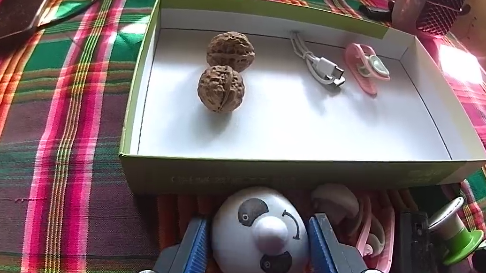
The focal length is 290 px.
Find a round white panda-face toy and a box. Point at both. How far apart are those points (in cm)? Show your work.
Round white panda-face toy: at (259, 236), depth ≈ 10.6 cm
Box: at (293, 135), depth ≈ 18.0 cm
Offset across the image ≈ 4.7 cm
Depth offset = 18.0 - 10.6 = 7.4 cm
Total distance = √(offset across the image² + depth offset²) = √(4.7² + 7.4²) = 8.8 cm
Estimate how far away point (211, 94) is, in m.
0.158
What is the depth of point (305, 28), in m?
0.230
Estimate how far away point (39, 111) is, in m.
0.149
